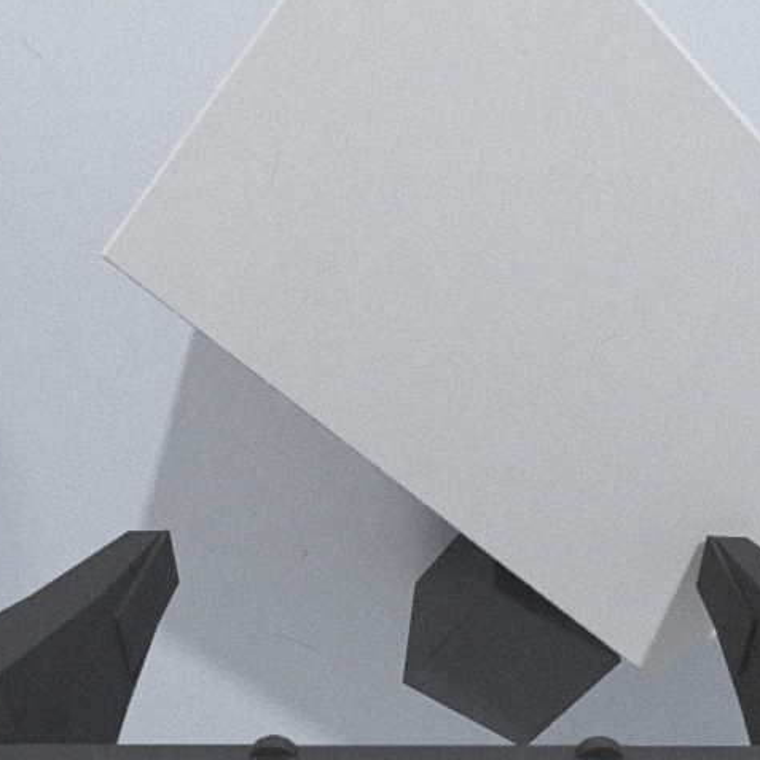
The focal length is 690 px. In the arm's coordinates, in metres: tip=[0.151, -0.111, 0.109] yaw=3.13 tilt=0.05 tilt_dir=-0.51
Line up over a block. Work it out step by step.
Block: at (497, 646)
Where the gripper would land: (453, 401)
Offset right in the image ≈ 0.013 m
Offset up in the image ≈ -0.046 m
Image right, in the arm's axes = (cos(yaw), sin(yaw)) = (cos(3.13), sin(3.13)) = (-1.000, 0.012)
Image up, in the arm's axes = (-sin(yaw), cos(yaw)) = (-0.012, -1.000)
Move = offset right × image right + offset up × image up = 0.013 × (-1.000, 0.012) + (-0.046) × (-0.012, -1.000) = (-0.012, 0.046) m
Target = tip + move = (0.151, -0.111) + (-0.012, 0.046) = (0.139, -0.065) m
Distance to move = √((-0.012)² + 0.046²) = 0.048 m
Lined up already (within 0.02 m)? 0.048 ≥ 0.02, so no
